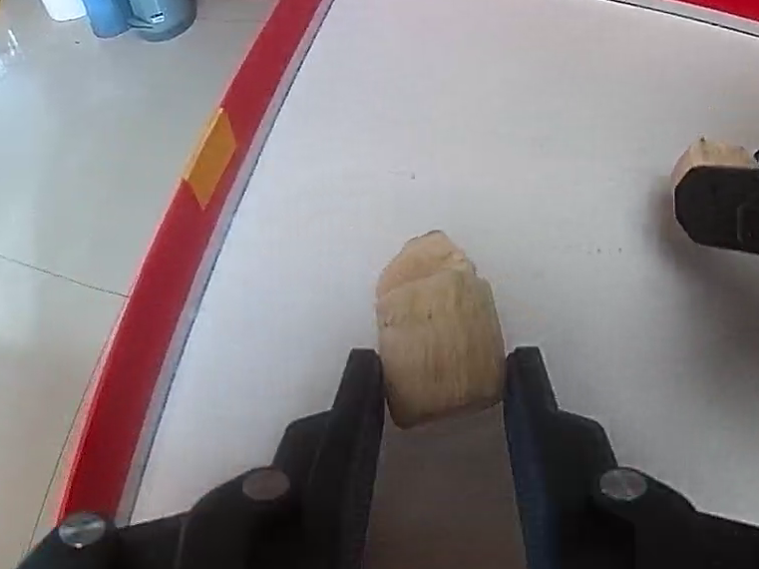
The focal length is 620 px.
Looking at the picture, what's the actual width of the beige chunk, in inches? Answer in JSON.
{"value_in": 0.9}
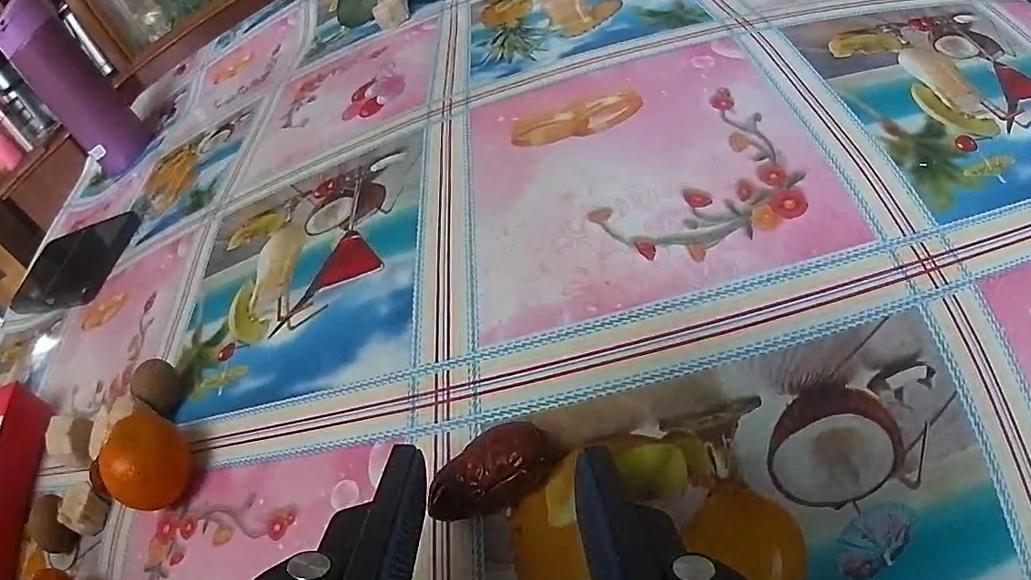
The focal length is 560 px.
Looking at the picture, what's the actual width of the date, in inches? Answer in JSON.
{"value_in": 0.7}
